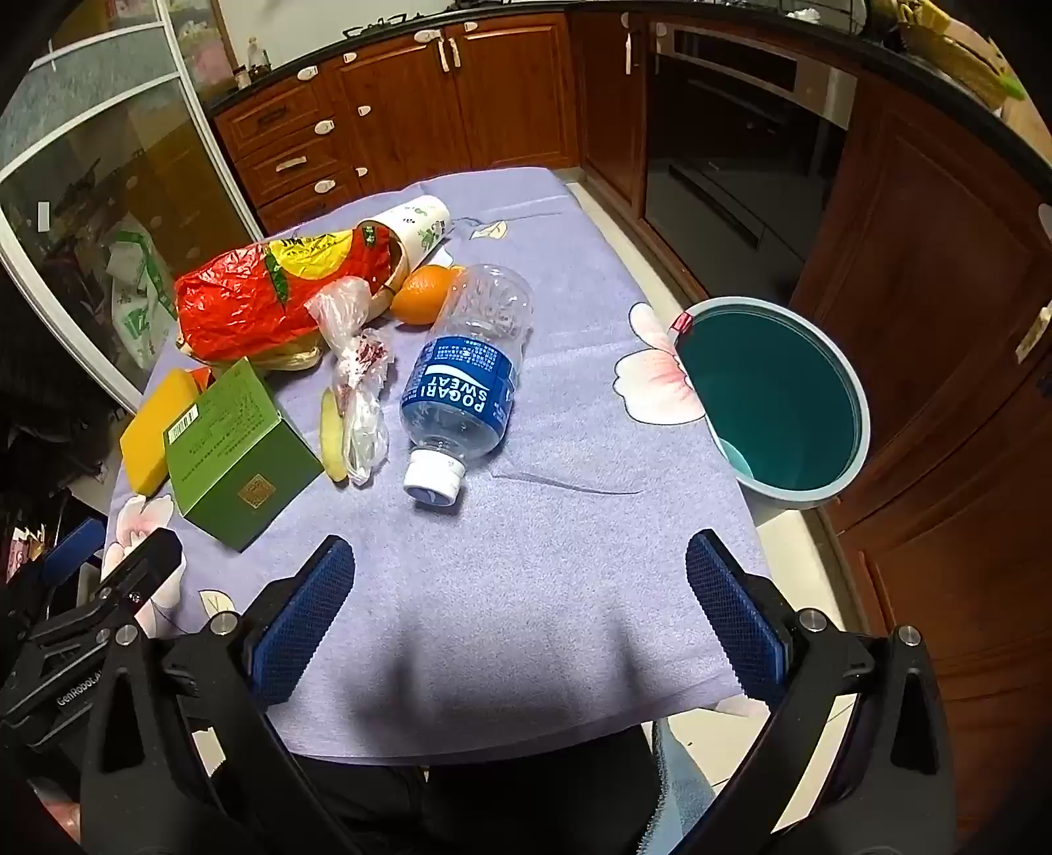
[INFO] more distant of the red bag / the box: red bag
[INFO] breadth of the bottle seen at 458,393 (centimetres): 6.0
[INFO] closer: the bottle seen at 458,393 or the teal bin: bottle
